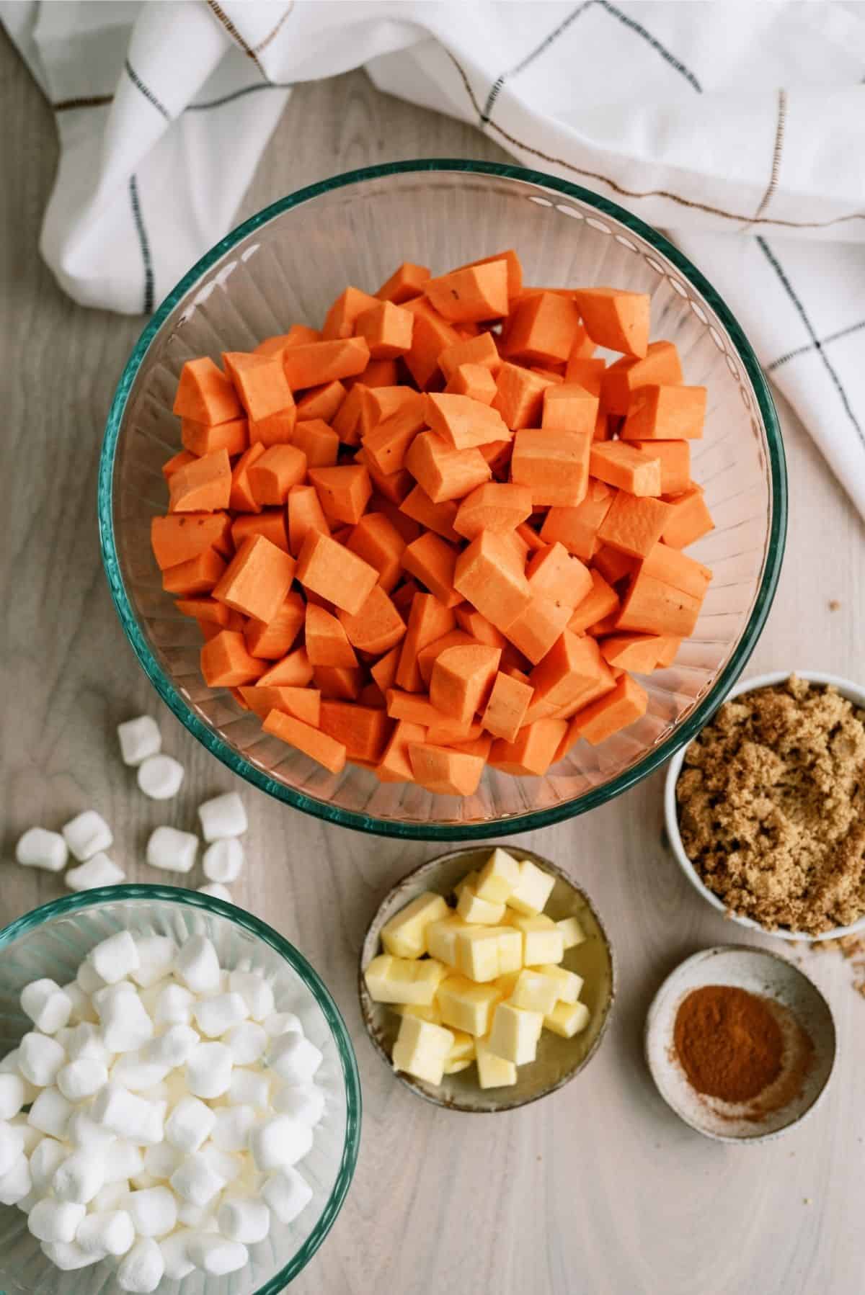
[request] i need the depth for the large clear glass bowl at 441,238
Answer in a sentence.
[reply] From the viewpoint of this photo, the large clear glass bowl at 441,238 is 64.5 centimetres away.
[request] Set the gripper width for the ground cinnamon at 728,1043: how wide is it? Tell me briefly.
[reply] The ground cinnamon at 728,1043 is approximately 4.8 centimetres in width.
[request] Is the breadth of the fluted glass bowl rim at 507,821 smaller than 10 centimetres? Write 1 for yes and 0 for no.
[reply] 0
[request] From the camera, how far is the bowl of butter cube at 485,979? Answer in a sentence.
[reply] From the viewpoint of this photo, the bowl of butter cube at 485,979 is 64.2 centimetres away.
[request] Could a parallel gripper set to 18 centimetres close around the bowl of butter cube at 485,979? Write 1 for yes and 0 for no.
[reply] 1
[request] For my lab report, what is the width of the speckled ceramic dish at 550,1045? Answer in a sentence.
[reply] In reality, the speckled ceramic dish at 550,1045 is 10.0 centimetres wide.
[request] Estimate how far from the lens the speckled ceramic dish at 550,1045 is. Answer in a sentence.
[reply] The speckled ceramic dish at 550,1045 sits 65.4 centimetres from the camera.
